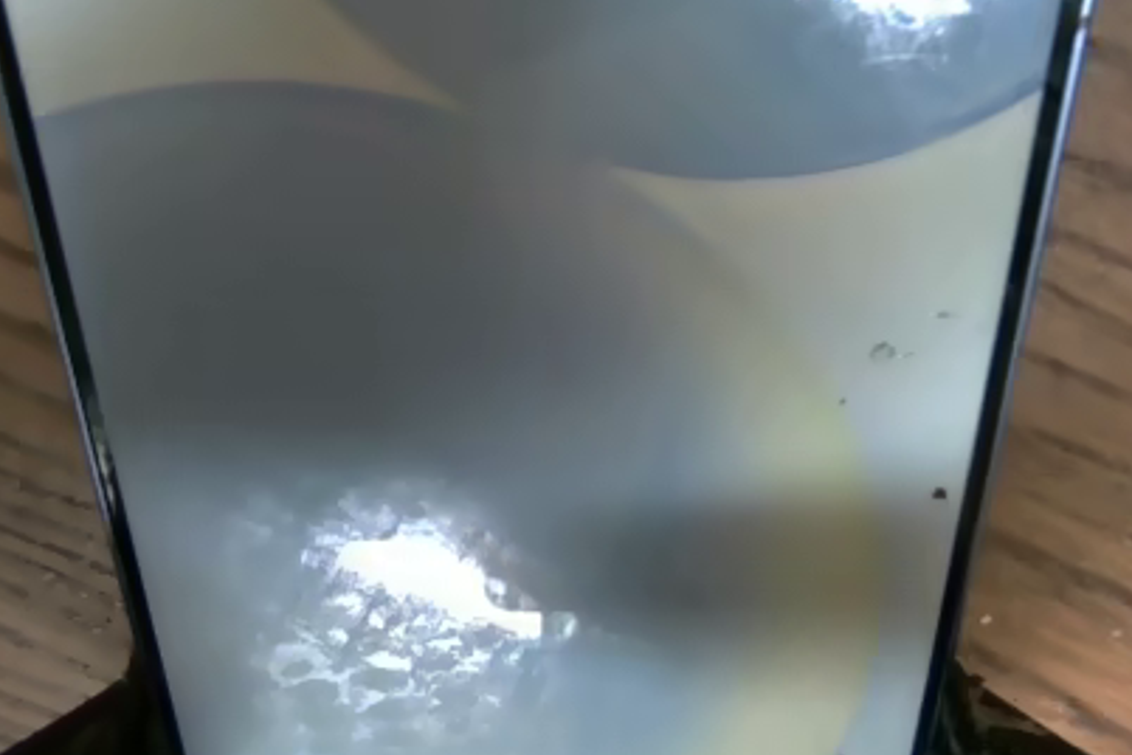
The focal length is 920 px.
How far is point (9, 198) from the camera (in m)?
0.07
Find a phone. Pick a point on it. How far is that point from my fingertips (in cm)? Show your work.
Where the fingertips would meet: at (556, 722), depth ≈ 9.5 cm
Phone: at (542, 181), depth ≈ 6.9 cm
Ahead = object depth − fingertip depth = 6.9 − 9.5 = -2.6 cm
Right of the fingertips ≈ -0.1 cm
Down from the fingertips ≈ -5.0 cm
Distance = √(ahead² + right² + down²) = √((-2.6)² + (-0.1)² + (-5.0)²) = 5.6 cm
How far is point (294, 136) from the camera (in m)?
0.07
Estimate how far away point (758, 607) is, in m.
0.09
